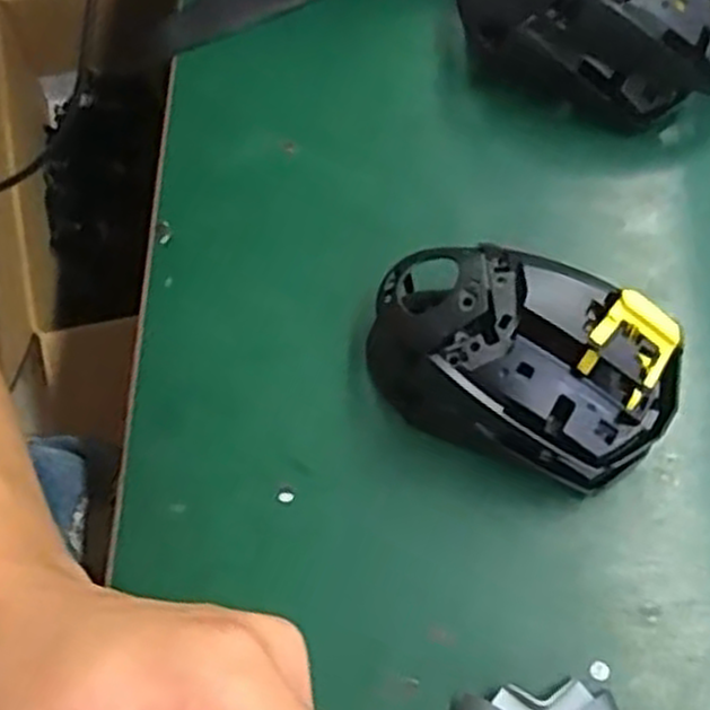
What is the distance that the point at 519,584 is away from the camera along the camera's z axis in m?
0.335

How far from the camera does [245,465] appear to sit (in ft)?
1.171

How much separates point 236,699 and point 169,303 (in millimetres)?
237

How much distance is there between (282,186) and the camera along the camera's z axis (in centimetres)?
41.3

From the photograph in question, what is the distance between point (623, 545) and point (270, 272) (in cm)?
19.0

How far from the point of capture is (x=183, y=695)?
0.182 metres

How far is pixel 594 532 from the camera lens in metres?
0.338

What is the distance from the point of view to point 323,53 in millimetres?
450

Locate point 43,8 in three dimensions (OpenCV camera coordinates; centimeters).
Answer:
(-40.1, -44.7, 112.6)

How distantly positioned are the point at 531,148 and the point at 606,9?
0.072 meters

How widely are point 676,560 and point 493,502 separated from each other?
7.4 centimetres

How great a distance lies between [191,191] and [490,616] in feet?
0.784

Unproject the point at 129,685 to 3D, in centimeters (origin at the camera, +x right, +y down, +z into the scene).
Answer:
(-4.7, 7.0, 18.4)

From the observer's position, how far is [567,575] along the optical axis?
33.4 cm

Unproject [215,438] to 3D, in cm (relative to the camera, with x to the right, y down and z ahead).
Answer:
(-5.8, 3.5, 36.2)

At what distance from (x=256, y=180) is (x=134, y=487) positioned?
157mm

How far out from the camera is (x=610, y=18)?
0.374 metres

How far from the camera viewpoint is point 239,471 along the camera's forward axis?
35.6 cm

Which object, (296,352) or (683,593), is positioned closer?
(683,593)
